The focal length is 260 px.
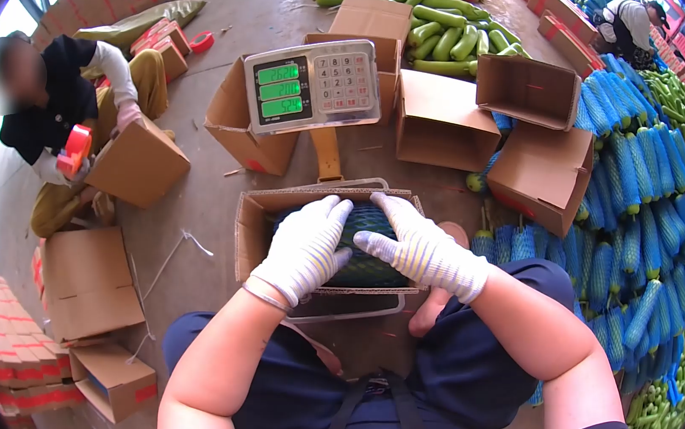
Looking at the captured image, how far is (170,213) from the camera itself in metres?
0.740

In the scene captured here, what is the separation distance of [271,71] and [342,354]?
2.146 ft

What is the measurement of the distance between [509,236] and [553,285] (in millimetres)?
385

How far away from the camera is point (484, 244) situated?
62.0cm

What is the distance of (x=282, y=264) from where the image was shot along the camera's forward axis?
10.37 inches

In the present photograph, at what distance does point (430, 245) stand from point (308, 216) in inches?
6.01

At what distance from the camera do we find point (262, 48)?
85.9 cm

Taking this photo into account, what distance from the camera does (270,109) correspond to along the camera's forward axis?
0.429 metres

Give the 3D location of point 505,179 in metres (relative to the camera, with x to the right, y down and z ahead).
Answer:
(0.408, -0.090, 0.559)

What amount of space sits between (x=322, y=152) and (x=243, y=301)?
48.8 centimetres

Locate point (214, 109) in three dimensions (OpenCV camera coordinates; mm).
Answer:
(-322, -264, 563)

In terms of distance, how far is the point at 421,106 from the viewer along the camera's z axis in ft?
1.841

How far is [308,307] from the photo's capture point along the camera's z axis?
0.565m

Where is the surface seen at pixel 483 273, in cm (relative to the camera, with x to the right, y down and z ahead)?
(13.5, 5.7, 21.9)

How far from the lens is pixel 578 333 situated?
0.161 meters

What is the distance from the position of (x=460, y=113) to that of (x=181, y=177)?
868mm

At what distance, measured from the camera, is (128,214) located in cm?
75.0
